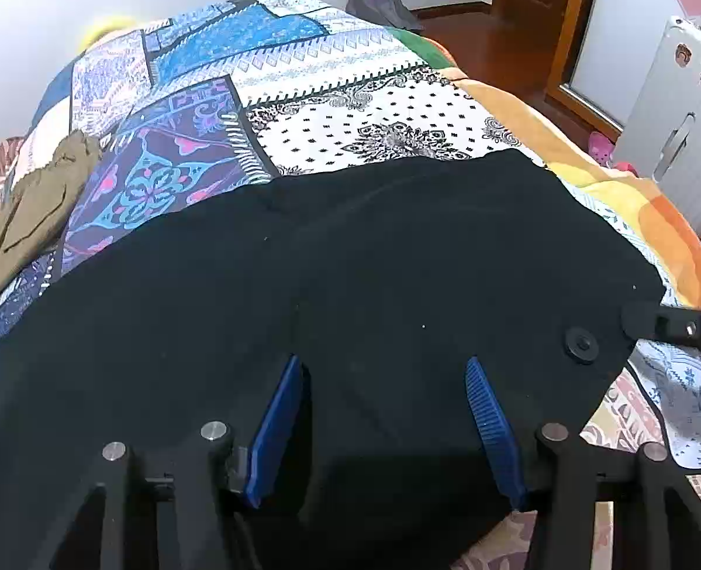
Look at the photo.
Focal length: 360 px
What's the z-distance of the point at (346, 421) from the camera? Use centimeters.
~11.3 centimeters
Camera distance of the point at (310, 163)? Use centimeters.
~26.1 centimeters
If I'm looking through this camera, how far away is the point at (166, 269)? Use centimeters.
~15.9 centimeters
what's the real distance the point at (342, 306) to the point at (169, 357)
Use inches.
~3.0 inches
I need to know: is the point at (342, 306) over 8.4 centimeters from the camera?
yes
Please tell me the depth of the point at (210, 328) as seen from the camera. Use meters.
~0.138 meters
